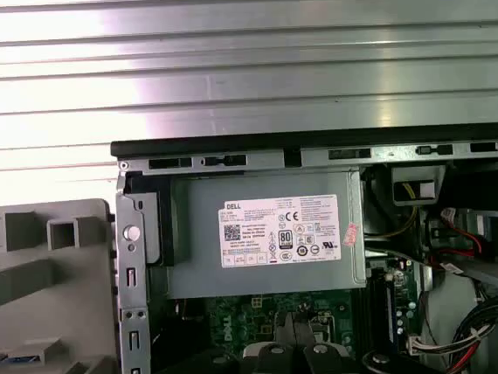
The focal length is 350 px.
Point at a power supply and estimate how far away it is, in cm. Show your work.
Pixel: (263, 238)
Endpoints: (185, 237), (362, 227)
Apparent span = sqrt((362 - 185)^2 + (237 - 227)^2) = 177 px
Actual span ≈ 11.5 cm
Distance = focal length * actual span / apparent span = 350 * 11.5 / 177 = 22.7 cm
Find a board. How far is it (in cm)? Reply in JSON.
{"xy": [246, 313], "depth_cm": 36.2}
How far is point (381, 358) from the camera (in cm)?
10.7
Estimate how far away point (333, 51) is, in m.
0.386
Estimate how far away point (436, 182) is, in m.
0.230
